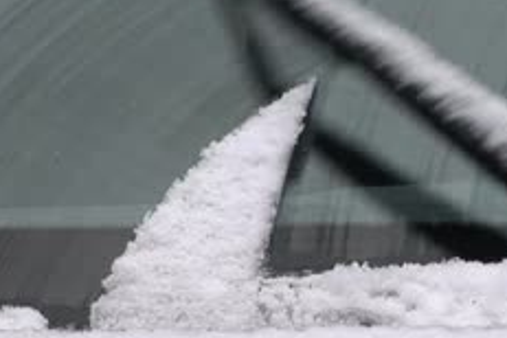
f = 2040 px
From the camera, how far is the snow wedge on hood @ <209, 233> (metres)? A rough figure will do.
1.22 m
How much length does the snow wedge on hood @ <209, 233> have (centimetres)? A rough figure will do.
18 cm
